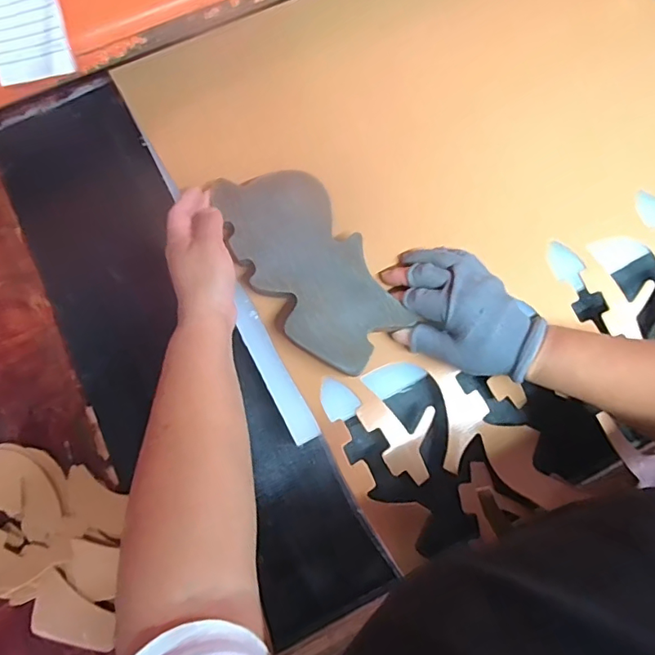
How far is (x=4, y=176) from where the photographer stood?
53.4 cm

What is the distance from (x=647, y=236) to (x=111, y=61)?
53.1 centimetres

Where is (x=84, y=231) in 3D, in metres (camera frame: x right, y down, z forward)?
(-0.244, -0.097, 0.511)

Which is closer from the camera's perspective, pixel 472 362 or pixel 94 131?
pixel 472 362

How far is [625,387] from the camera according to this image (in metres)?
0.350

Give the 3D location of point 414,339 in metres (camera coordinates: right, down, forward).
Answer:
(0.073, 0.010, 0.428)

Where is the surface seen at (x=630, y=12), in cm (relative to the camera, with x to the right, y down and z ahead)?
(33.5, -34.7, 54.6)

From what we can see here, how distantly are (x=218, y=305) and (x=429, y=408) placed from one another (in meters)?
0.197

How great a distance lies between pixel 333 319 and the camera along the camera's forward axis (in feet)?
1.408

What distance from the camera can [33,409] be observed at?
478 mm

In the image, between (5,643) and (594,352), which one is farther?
(5,643)

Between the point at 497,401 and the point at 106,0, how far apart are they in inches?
19.67

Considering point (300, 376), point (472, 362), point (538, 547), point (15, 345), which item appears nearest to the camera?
point (538, 547)

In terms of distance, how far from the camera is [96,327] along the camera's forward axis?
0.492 m

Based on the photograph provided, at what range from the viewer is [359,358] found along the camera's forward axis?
1.384 feet

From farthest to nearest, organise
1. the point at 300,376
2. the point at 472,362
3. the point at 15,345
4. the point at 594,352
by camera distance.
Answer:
the point at 15,345 → the point at 300,376 → the point at 472,362 → the point at 594,352

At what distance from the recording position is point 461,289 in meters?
0.404

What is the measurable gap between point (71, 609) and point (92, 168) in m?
0.410

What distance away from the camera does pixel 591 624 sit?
0.670 ft

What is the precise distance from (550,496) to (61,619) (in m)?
0.400

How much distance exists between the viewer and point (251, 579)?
307mm

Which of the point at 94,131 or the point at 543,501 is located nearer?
the point at 543,501

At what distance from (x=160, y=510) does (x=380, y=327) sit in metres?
0.219
